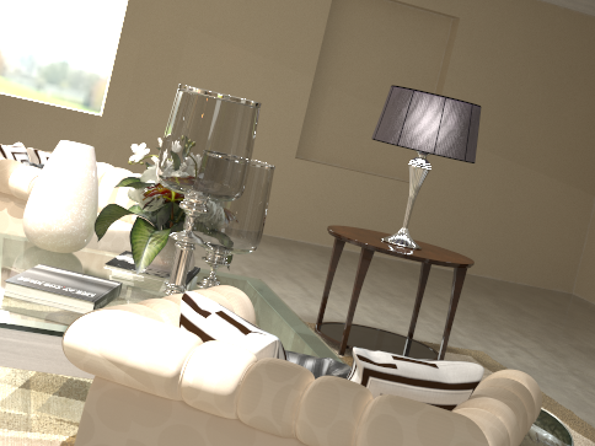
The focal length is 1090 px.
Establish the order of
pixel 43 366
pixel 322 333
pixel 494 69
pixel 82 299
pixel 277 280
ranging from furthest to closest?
pixel 494 69 > pixel 277 280 > pixel 322 333 > pixel 82 299 > pixel 43 366

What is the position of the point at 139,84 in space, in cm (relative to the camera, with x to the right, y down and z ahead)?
(-112, -99, 778)

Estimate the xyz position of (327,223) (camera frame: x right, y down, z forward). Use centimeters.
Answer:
(23, 0, 829)

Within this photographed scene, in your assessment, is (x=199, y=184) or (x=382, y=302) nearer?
(x=199, y=184)

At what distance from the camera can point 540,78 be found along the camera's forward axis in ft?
28.0

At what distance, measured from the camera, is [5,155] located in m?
4.45

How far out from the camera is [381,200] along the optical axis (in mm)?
8371

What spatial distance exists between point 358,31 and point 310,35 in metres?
0.44

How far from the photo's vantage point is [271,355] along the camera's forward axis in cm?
208

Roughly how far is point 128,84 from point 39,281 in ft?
15.6

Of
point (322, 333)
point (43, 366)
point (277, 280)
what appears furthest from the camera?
point (277, 280)

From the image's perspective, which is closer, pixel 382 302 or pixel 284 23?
pixel 382 302

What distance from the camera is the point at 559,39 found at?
8517 mm

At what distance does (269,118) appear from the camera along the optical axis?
8046mm

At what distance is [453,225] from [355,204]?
2.72ft

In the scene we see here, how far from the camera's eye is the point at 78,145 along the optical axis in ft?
12.6

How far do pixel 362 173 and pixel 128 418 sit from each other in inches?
247

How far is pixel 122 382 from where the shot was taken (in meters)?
2.09

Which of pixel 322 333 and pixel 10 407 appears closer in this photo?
pixel 10 407

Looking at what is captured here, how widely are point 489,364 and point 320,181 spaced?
326cm

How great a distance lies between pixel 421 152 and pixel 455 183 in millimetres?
3768

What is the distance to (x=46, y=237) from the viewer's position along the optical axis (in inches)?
151

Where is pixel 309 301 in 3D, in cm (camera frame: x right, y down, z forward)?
(6, 42, 584)
